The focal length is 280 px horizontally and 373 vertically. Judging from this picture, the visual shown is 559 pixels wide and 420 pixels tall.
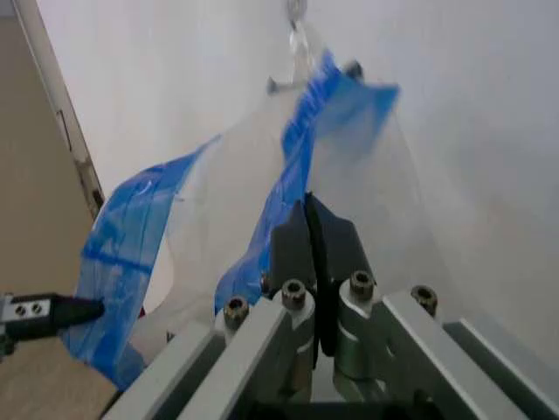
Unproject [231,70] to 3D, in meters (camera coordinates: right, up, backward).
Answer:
(-0.088, 0.204, -0.542)

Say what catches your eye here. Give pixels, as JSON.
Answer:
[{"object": "blue handle strip", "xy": [293, 171]}]

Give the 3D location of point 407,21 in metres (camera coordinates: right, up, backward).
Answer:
(0.176, 0.192, -0.377)

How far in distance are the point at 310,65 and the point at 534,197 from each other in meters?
0.33

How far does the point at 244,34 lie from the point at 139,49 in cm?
30.2

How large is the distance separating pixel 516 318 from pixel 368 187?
0.25 metres

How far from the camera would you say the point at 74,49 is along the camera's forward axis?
0.78 m

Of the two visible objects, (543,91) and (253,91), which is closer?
(543,91)

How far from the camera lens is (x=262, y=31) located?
1.597ft

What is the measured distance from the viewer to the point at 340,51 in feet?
1.42

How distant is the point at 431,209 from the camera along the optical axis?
1.392ft

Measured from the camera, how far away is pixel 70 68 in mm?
816

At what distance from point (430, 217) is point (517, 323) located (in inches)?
6.41

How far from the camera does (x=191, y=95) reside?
0.61 meters

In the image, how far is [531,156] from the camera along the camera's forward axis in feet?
1.14

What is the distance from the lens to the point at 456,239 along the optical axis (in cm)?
41.6

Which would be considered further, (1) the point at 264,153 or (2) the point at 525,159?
(1) the point at 264,153

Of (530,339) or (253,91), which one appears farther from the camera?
(253,91)
